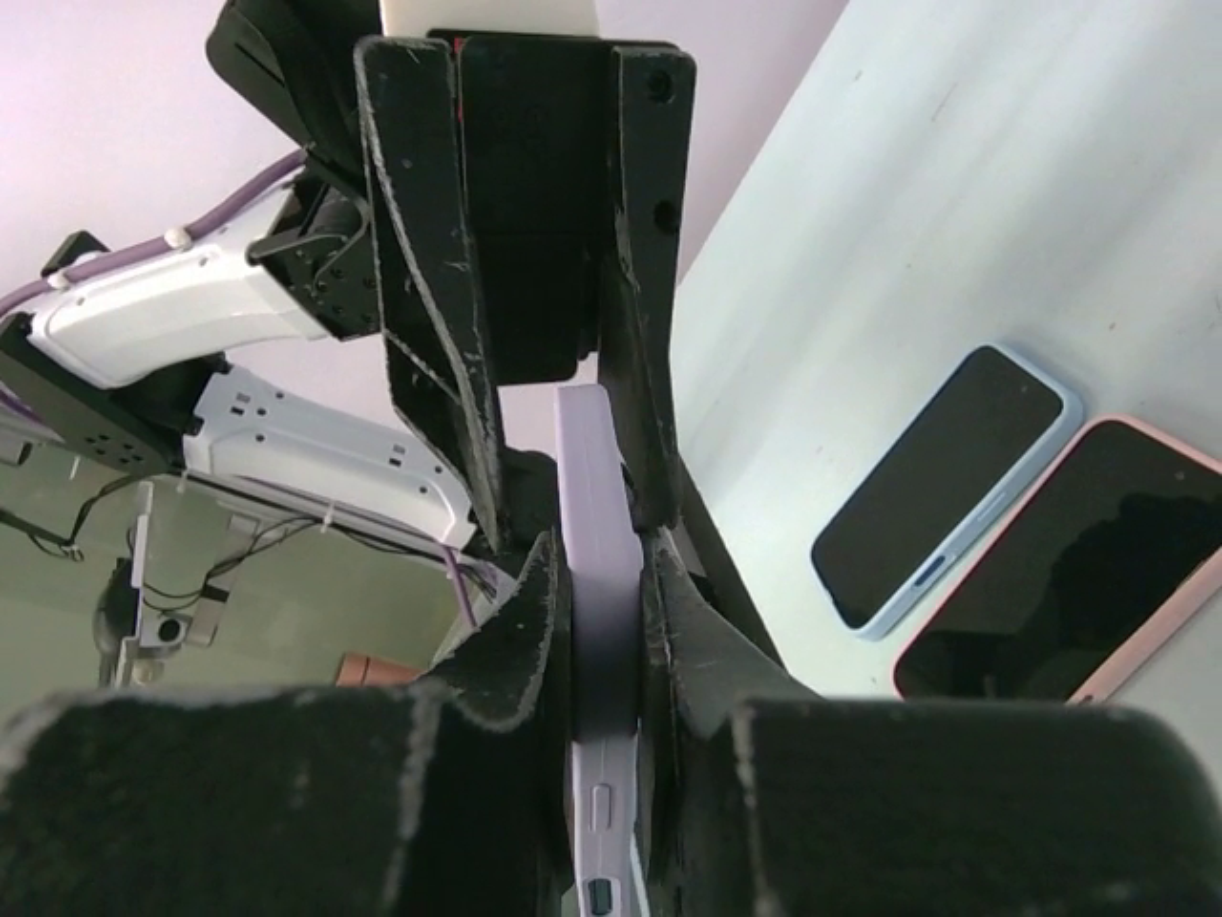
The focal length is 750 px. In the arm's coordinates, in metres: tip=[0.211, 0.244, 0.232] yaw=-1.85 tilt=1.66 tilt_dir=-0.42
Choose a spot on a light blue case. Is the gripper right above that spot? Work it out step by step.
Light blue case: pixel (1072, 419)
Going straight down, the gripper lands at: (1211, 804)
Offset right in the picture ≈ 0.035 m, ignoring height (the point only appears left of the landing spot because of the viewpoint)
Offset up in the picture ≈ 0.144 m
Picture right, in the arm's axes = (cos(yaw), sin(yaw)) = (cos(-1.85), sin(-1.85)) = (-0.276, -0.961)
Picture up, in the arm's axes = (-sin(yaw), cos(yaw)) = (0.961, -0.276)
Move = offset right · picture right + offset up · picture up = 0.035 · (-0.276, -0.961) + 0.144 · (0.961, -0.276) = (0.129, -0.073) m
Goal = tip + move = (0.211, 0.244) + (0.129, -0.073) = (0.340, 0.171) m
Length of the move = √(0.129² + (-0.073)²) = 0.148 m
Lined up (within 0.02 m)? 0.148 ≥ 0.02, so no
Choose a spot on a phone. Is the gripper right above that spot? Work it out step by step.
Phone: pixel (1104, 562)
Going straight down, the gripper lands at: (1211, 804)
Offset right in the picture ≈ 0.016 m, ignoring height (the point only appears left of the landing spot because of the viewpoint)
Offset up in the picture ≈ 0.079 m
Picture right, in the arm's axes = (cos(yaw), sin(yaw)) = (cos(-1.85), sin(-1.85)) = (-0.276, -0.961)
Picture up, in the arm's axes = (-sin(yaw), cos(yaw)) = (0.961, -0.276)
Move = offset right · picture right + offset up · picture up = 0.016 · (-0.276, -0.961) + 0.079 · (0.961, -0.276) = (0.072, -0.037) m
Goal = tip + move = (0.211, 0.244) + (0.072, -0.037) = (0.283, 0.207) m
Length of the move = √(0.072² + (-0.037)²) = 0.081 m
Lined up (within 0.02 m)? 0.081 ≥ 0.02, so no
